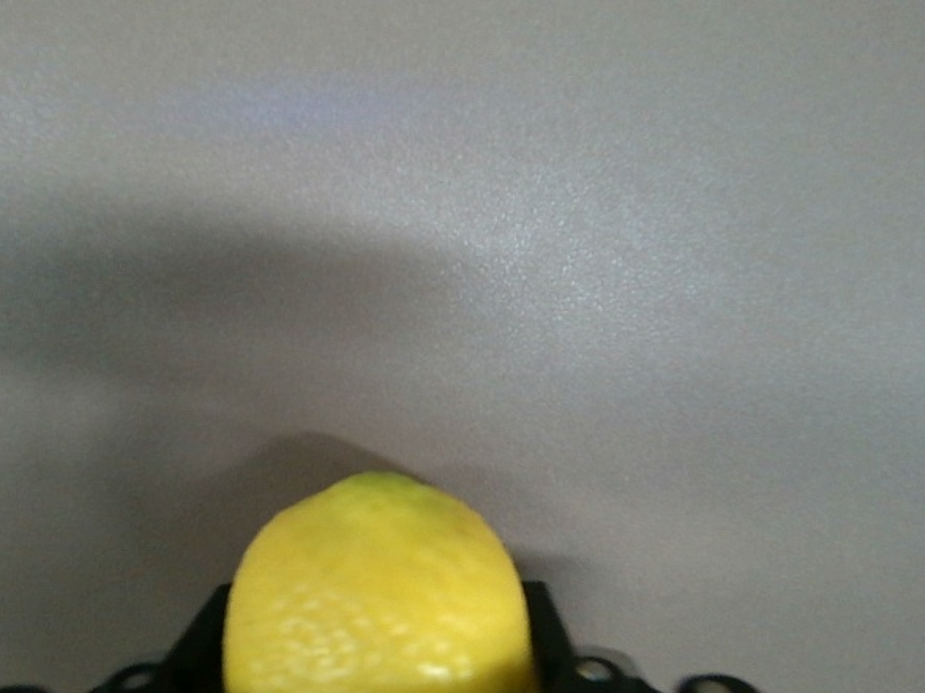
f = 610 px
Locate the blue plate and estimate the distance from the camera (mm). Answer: This image doesn't seem to have a blue plate in it.
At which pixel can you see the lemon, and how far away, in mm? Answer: (x=374, y=616), 103 millimeters
